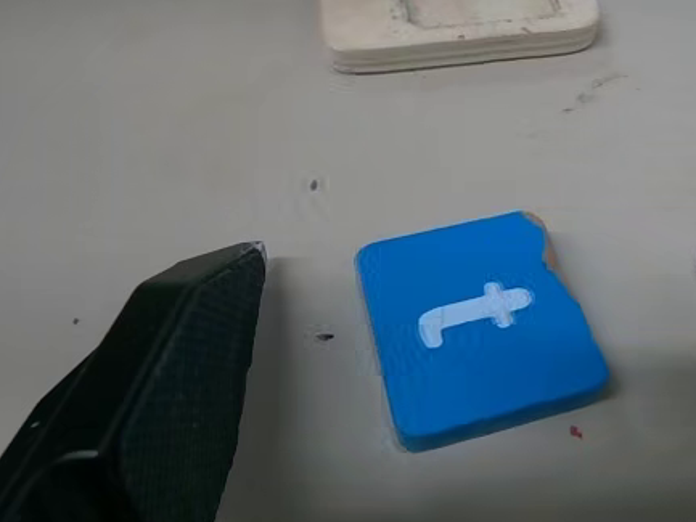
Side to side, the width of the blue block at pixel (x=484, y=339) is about 2.9 cm.
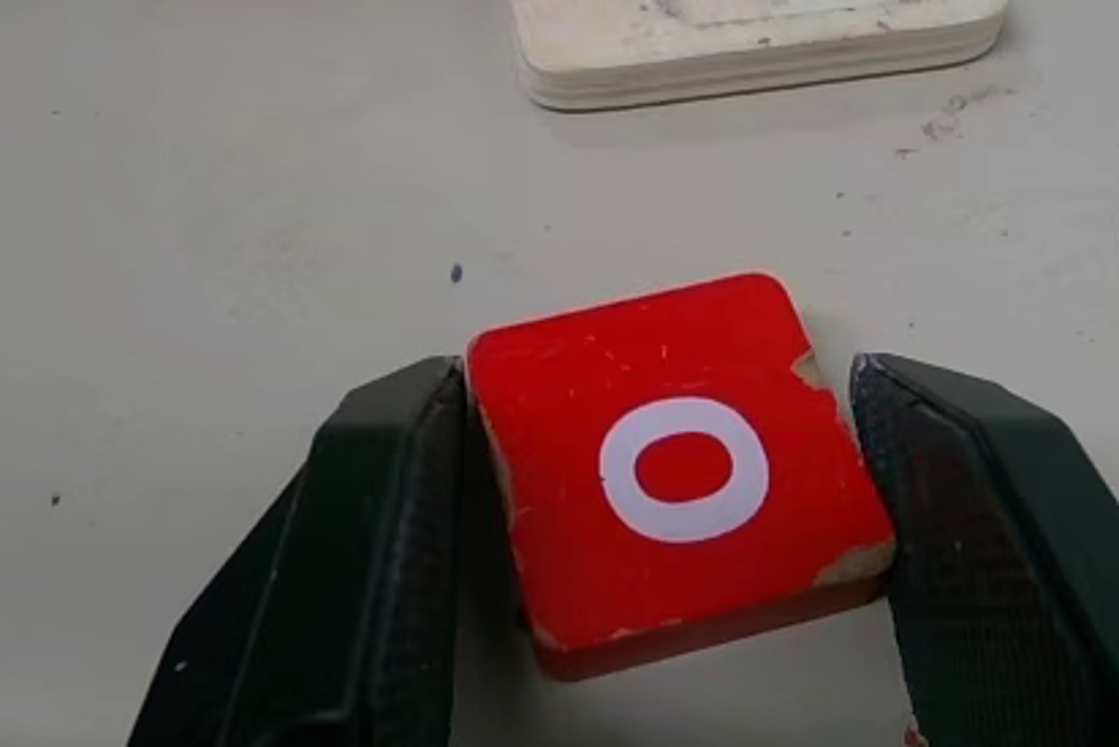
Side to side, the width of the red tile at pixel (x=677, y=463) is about 3.1 cm.
